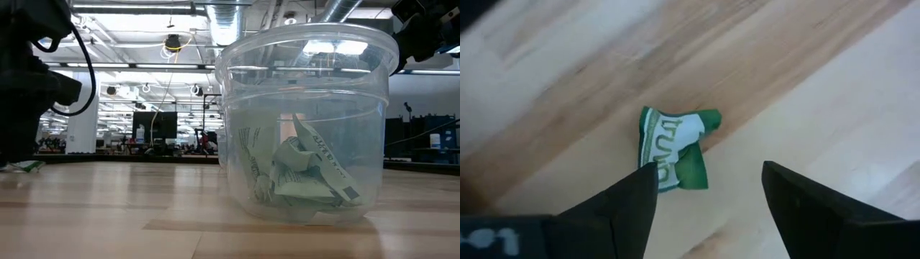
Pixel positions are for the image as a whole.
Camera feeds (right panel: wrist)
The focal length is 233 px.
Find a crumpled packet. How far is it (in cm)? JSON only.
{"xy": [674, 147], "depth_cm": 12.7}
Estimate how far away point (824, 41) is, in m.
0.14
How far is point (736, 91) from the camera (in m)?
0.14
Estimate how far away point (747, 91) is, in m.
0.14
